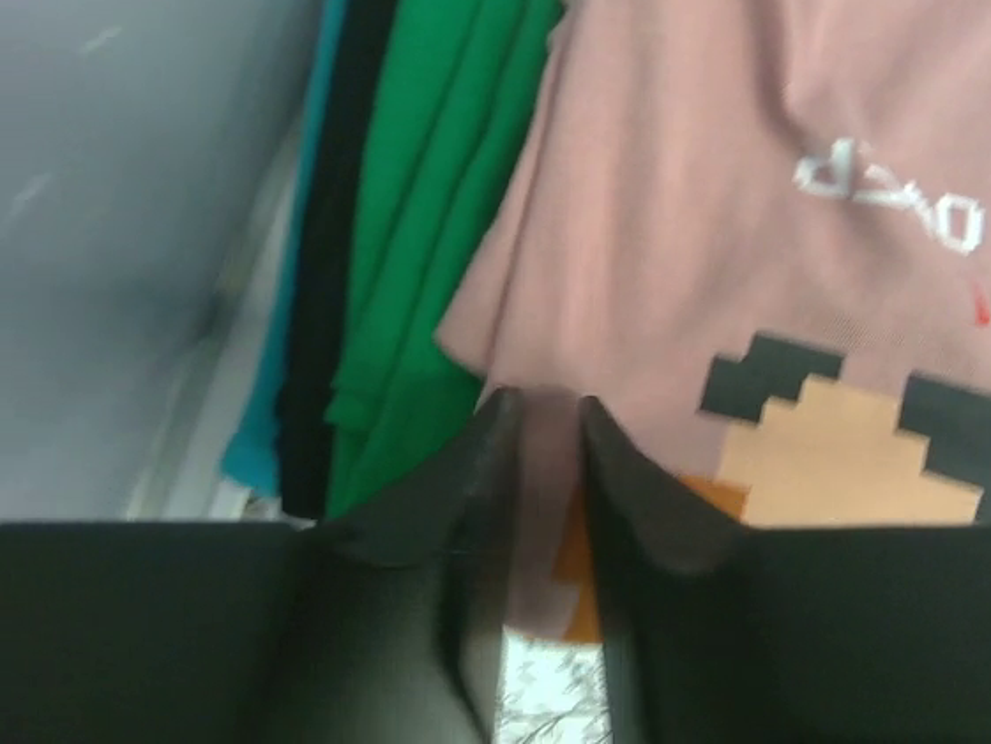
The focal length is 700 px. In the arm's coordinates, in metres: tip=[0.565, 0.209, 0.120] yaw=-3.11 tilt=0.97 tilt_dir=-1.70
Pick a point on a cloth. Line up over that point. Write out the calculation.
Cloth: pixel (815, 212)
Spot straight below the gripper: (545, 409)
Offset right in the picture ≈ 0.056 m
Offset up in the picture ≈ 0.043 m
Picture right, in the arm's axes = (cos(yaw), sin(yaw)) = (cos(-3.11), sin(-3.11)) = (-1.000, -0.032)
Picture up, in the arm's axes = (-sin(yaw), cos(yaw)) = (0.032, -1.000)
Move = offset right × picture right + offset up × picture up = 0.056 × (-1.000, -0.032) + 0.043 × (0.032, -1.000) = (-0.055, -0.045) m
Goal = tip + move = (0.565, 0.209) + (-0.055, -0.045) = (0.510, 0.164) m
Distance to move = √((-0.055)² + (-0.045)²) = 0.071 m
Lined up to begin with (within 0.02 m)? 0.071 ≥ 0.02, so no
